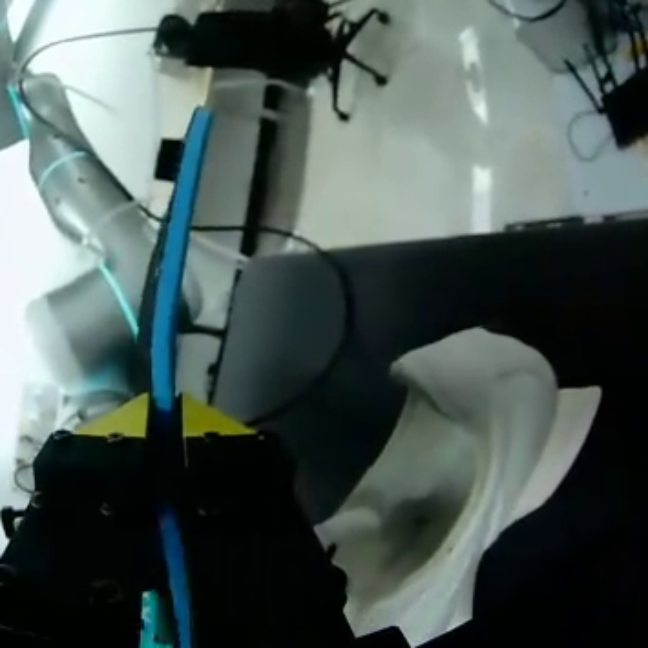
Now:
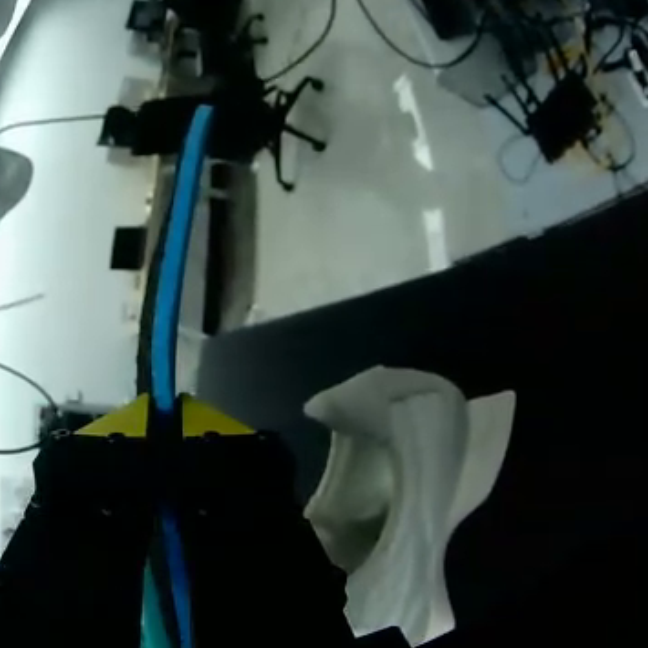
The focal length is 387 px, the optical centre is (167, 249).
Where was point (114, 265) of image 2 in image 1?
[157, 175]
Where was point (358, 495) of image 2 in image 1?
[423, 473]
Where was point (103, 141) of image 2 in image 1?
[155, 50]
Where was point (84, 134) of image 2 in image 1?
[135, 45]
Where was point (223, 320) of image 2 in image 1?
[260, 243]
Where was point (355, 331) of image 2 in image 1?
[425, 276]
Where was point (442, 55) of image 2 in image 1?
[524, 8]
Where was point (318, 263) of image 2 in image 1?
[365, 200]
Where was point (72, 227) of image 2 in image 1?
[116, 135]
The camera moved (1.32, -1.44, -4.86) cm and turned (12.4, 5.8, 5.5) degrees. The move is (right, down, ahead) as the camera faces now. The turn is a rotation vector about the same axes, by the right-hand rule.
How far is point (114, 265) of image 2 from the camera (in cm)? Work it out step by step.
Match in image 1: (157, 175)
Lens distortion: small
With the camera's turn undone = (157, 175) rotated by (-12.4, -5.8, -5.5) degrees = (115, 262)
Parallax in y = 262 - 265 = -3 px, too small to triangulate
Depth ≈ 291.9 cm
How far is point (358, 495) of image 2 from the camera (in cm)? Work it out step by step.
Match in image 1: (423, 473)
Lens distortion: too large to triangulate
Depth ≈ 16.5 cm
